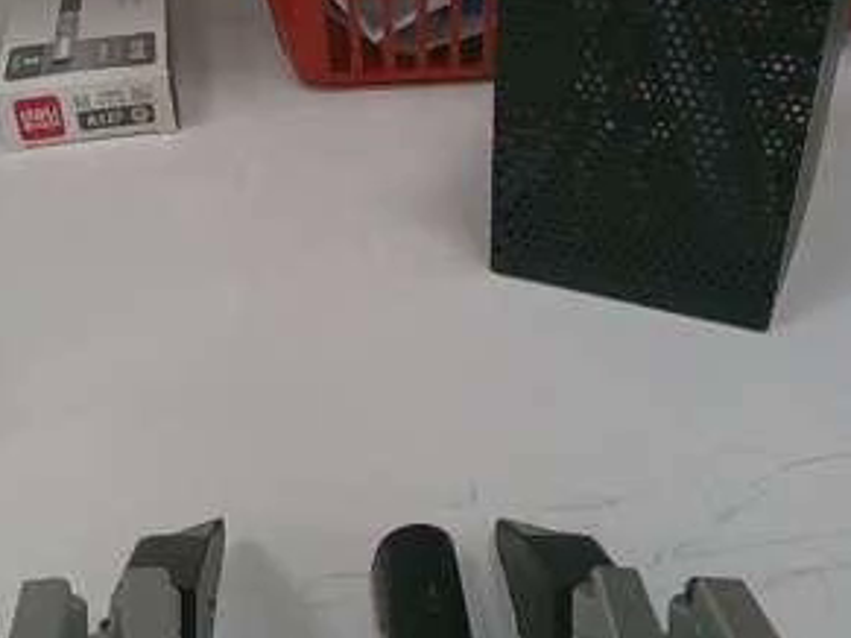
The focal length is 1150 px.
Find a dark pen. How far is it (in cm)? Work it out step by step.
Location: (410, 592)
Edge pixels: (372, 604), (462, 589)
Size in pixels = sqrt((462 - 372)^2 + (604 - 589)^2) = 91 px
Real size ≈ 1.6 cm
Depth = focal length * real size / size in pixels = 1150 * 1.6 / 91 = 20.2 cm
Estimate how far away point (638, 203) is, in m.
0.271
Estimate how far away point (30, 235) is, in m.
0.334
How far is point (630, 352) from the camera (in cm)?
27.3
